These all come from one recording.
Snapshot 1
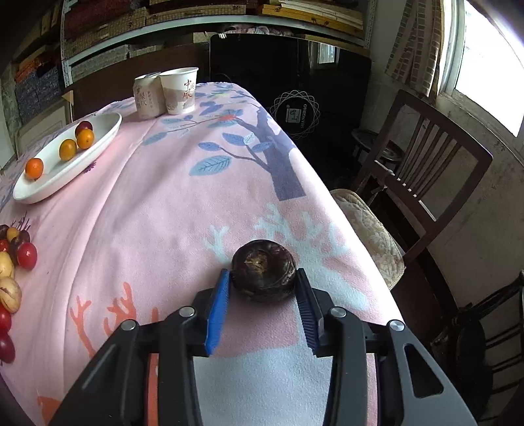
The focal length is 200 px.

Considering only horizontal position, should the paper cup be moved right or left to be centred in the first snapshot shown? Right
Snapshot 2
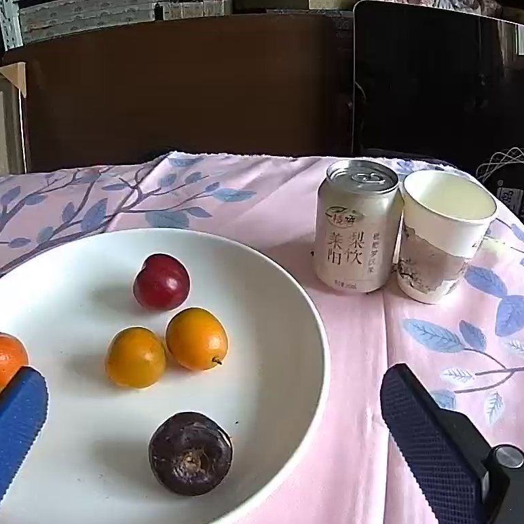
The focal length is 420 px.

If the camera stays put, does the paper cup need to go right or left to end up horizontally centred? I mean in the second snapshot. Left
